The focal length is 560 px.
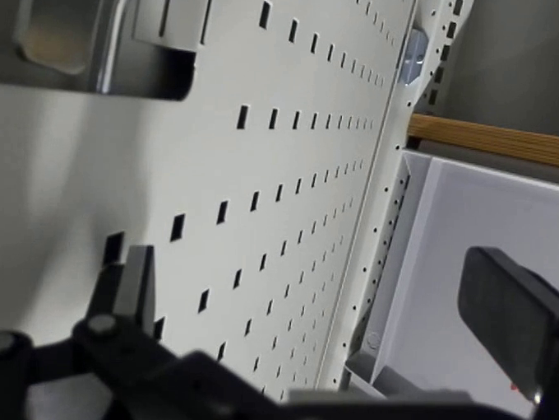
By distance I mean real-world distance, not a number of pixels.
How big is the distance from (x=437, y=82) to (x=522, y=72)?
18.8 centimetres

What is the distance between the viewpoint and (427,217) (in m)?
0.624

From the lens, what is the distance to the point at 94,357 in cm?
10.2

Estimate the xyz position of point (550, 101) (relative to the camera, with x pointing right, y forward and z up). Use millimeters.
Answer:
(372, 851, 152)

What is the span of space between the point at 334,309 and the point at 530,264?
0.669ft

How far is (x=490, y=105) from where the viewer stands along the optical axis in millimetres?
763

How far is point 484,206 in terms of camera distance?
0.574 metres

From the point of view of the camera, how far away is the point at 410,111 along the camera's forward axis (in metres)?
0.651

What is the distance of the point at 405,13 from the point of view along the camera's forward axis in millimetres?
561

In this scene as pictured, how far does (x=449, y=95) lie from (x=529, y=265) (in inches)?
9.29

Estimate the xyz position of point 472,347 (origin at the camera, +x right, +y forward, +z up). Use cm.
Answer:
(18.0, 57.7, -13.1)

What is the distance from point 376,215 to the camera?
0.669 metres

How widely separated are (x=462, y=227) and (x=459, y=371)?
140 mm

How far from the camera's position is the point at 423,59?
641 mm

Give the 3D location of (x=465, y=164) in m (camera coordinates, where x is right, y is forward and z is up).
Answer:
(0.178, 0.584, 0.045)

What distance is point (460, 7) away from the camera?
64.9cm
